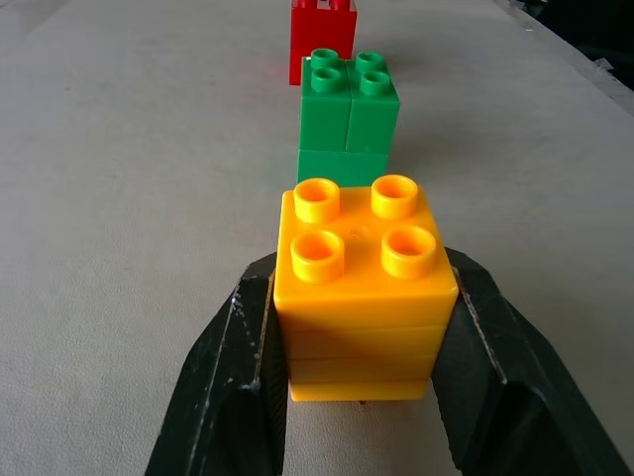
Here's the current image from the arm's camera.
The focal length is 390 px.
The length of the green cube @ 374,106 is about 3.4 centimetres.
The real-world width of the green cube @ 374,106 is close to 1.5 centimetres.
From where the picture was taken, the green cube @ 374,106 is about 12.2 centimetres away.
